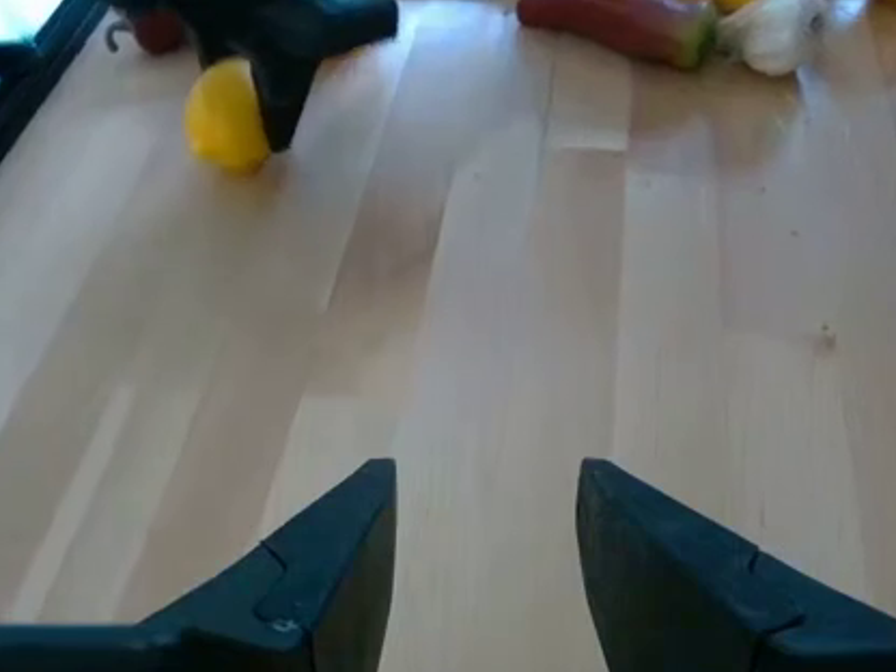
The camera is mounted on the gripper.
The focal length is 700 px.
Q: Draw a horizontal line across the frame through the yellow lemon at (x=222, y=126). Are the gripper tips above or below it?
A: The gripper tips appear below the yellow lemon at (x=222, y=126) in the frame.
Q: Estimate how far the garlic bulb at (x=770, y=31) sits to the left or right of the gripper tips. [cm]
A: Best guess: 17.7cm right.
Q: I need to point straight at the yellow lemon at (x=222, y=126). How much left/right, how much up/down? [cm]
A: Move 12.3cm left and 5.1cm up.
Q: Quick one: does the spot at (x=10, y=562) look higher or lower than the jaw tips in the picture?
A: In the picture, the spot at (x=10, y=562) appears lower than the jaw tips.
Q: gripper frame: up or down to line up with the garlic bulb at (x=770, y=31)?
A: Move up.
